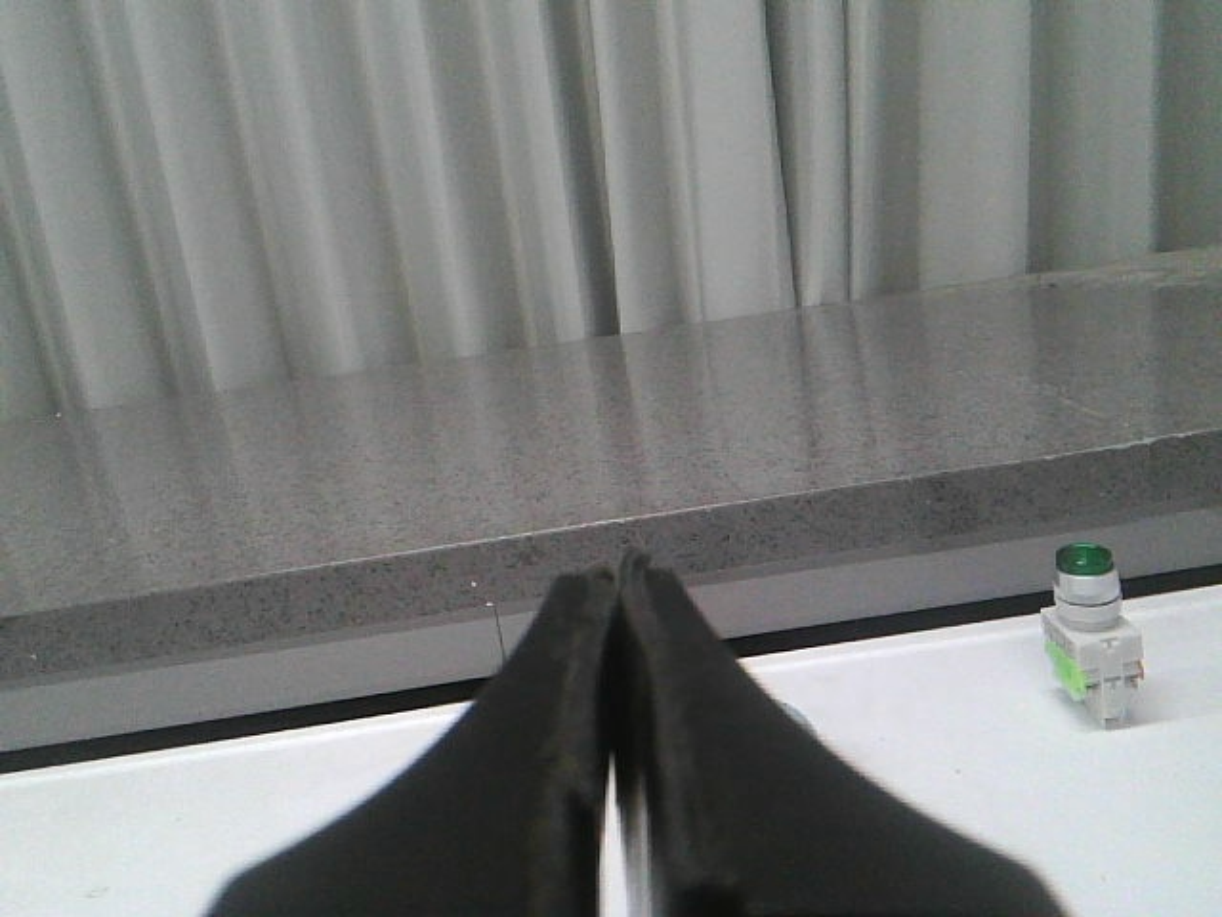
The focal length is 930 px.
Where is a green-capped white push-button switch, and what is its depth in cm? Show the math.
Pixel: (1091, 633)
Opposite edges: (1060, 549), (1121, 724)
Apparent span = sqrt((1121 - 1060)^2 + (724 - 549)^2) = 185 px
Actual span: about 8.6 cm
Distance = focal length * actual span / apparent span = 930 * 8.6 / 185 = 43.2 cm
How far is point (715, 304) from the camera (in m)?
1.149
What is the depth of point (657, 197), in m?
1.127
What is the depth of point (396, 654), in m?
0.545
